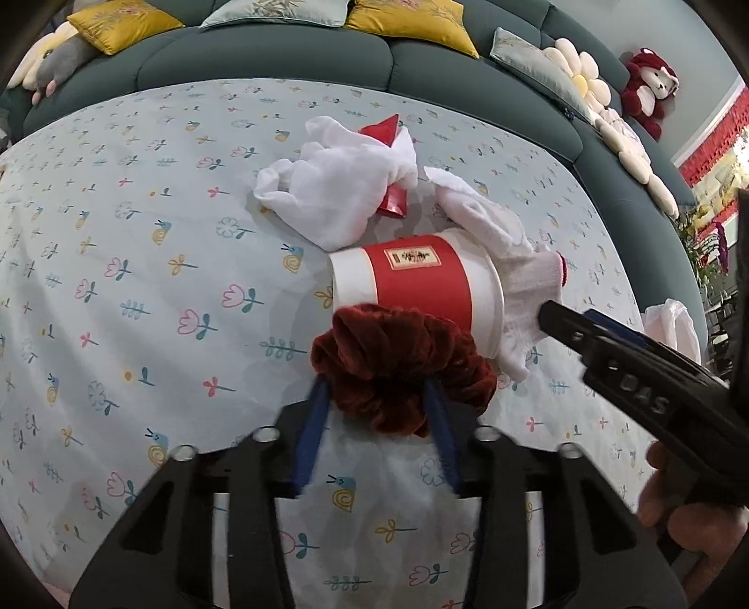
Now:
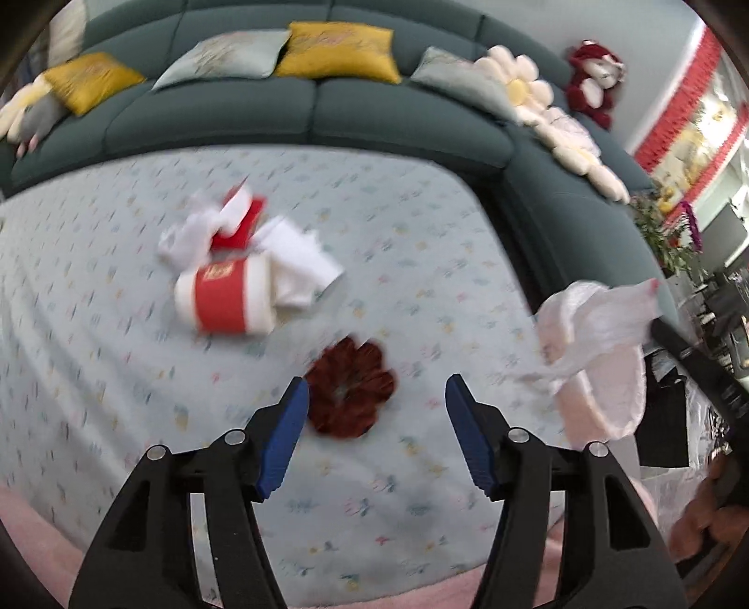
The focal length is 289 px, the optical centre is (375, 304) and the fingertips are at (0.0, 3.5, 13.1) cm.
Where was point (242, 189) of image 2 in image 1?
[405, 131]
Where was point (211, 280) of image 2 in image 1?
[407, 267]
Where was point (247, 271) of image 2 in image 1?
[461, 255]
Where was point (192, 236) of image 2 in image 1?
[339, 183]
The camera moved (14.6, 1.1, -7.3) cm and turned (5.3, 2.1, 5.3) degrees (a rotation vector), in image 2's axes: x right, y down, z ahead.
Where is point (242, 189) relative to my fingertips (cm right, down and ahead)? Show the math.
Same point in image 1: (405, 131)
Lens distortion: too large to triangulate
Estimated depth ≈ 27.3 cm
Right of the camera ≈ -14.5 cm
Down from the camera ≈ -12.6 cm
Offset = (right, down, depth) - fingertips = (-14.5, -12.6, 27.3) - (0.0, 3.5, 13.1) = (-14.5, -16.1, 14.2) cm
Between the fingers? no
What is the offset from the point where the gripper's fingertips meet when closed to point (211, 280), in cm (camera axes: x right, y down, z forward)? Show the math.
Same point in image 1: (407, 267)
Lens distortion: too large to triangulate
Estimated depth ≈ 21.6 cm
Right of the camera ≈ -13.9 cm
Down from the camera ≈ -2.1 cm
Offset = (right, down, depth) - fingertips = (-13.9, -2.1, 21.6) - (0.0, 3.5, 13.1) = (-13.9, -5.6, 8.5) cm
Between the fingers? no
